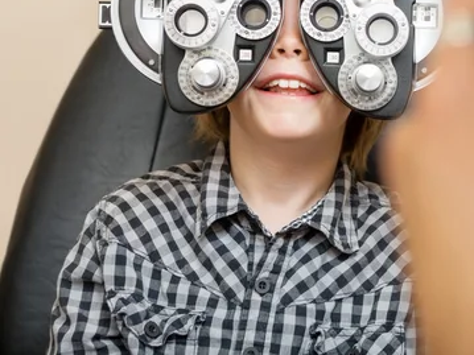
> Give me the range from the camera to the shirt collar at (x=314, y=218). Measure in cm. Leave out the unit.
116.7
